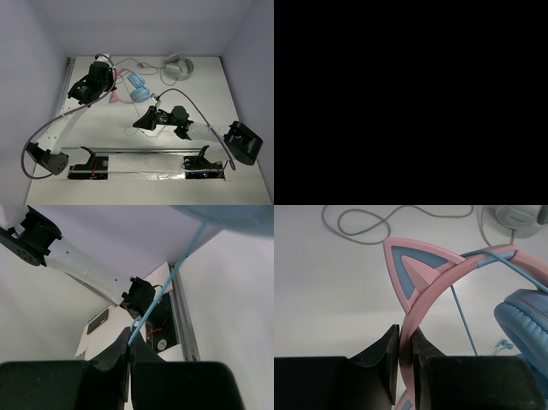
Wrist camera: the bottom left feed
camera range gap the spot at pixel column 2, row 354 over the spot at pixel column 141, row 231 (cm) = 54
the spot at pixel column 112, row 315 depth (from camera) (cm) = 78
the spot at pixel column 207, row 349 camera range (cm) = 33
3D distance between the spot at pixel column 112, row 315 and the spot at pixel column 207, row 349 (cm) = 51
camera depth of the spot at pixel column 190, row 244 (cm) = 58
camera depth of the spot at pixel column 195, row 233 (cm) = 59
the spot at pixel column 15, row 349 range from camera (cm) = 112
true distance the spot at pixel column 2, row 354 to the spot at pixel column 190, row 244 (cm) = 135
